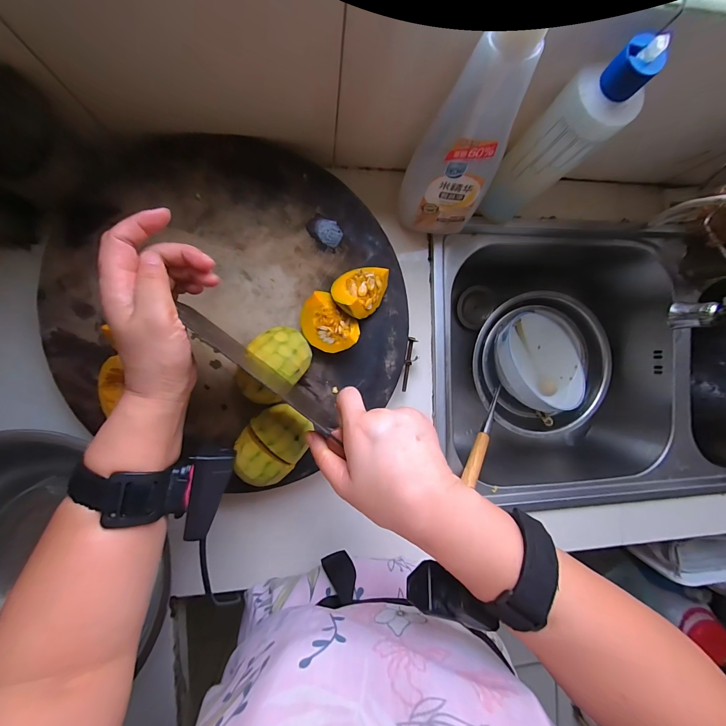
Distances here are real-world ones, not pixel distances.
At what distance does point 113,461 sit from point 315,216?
12.11 inches

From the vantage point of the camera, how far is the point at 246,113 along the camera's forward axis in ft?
1.36

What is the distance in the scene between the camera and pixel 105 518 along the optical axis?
215mm

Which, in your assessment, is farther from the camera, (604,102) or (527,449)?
(527,449)

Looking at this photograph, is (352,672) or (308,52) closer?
(352,672)

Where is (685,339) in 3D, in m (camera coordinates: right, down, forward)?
(0.510, -0.037, 0.517)

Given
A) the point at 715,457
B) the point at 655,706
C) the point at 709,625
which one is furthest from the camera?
the point at 709,625

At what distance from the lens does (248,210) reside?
372 mm

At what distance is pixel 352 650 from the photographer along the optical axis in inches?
9.07

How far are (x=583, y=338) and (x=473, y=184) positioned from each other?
42.9 cm

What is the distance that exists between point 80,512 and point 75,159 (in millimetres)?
345

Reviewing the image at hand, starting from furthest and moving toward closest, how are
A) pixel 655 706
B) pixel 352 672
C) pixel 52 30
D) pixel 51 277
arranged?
pixel 51 277 → pixel 52 30 → pixel 352 672 → pixel 655 706

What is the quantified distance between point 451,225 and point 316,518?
0.44 m

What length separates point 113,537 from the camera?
8.51 inches

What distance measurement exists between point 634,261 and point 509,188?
317 millimetres

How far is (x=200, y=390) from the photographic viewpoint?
367 mm

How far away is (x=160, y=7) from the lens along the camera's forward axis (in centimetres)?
31.3

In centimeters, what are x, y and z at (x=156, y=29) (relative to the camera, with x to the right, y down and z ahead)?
(-20.3, -32.7, 32.1)

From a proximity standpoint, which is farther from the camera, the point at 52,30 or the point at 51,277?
the point at 51,277

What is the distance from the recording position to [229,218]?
370 millimetres

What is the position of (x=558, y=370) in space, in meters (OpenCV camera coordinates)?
(0.371, 0.015, 0.620)

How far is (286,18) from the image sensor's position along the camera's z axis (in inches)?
14.54

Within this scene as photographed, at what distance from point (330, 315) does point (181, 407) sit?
169mm
